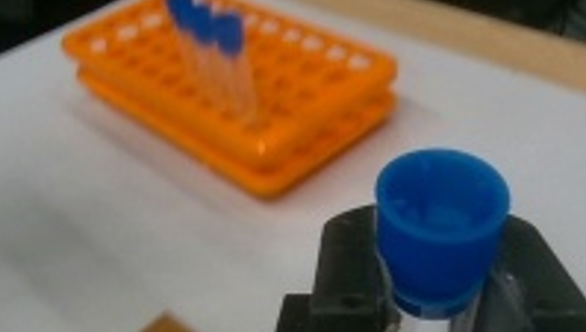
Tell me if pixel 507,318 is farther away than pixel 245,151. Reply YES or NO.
NO
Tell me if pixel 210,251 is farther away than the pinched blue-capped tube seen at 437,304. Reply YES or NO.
YES
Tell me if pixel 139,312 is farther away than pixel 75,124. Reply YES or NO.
NO
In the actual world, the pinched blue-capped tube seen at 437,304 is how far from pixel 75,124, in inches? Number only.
18.1
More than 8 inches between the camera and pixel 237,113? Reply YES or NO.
YES
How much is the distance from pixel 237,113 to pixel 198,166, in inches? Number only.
2.8
